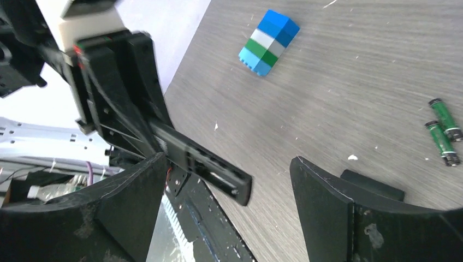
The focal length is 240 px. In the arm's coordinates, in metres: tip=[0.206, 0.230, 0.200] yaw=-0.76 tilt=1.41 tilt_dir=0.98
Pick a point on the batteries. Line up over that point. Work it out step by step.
Batteries: at (440, 141)
Going straight down, the gripper lands at: (349, 197)
Error right in the picture ~ 0.094 m
Error up in the picture ~ 0.037 m
Picture right, in the arm's axes = (cos(yaw), sin(yaw)) = (cos(-0.76), sin(-0.76)) = (0.725, -0.689)
Picture up, in the arm's axes = (-sin(yaw), cos(yaw)) = (0.689, 0.725)
Move = error right * picture right + error up * picture up = 0.094 * (0.725, -0.689) + 0.037 * (0.689, 0.725) = (0.094, -0.038) m
New position = tip + move = (0.206, 0.230) + (0.094, -0.038) = (0.300, 0.192) m
Length of the move = sqrt(0.094**2 + (-0.038)**2) = 0.101 m
Lined up before moving (within 0.02 m)? 0.101 >= 0.02, so no
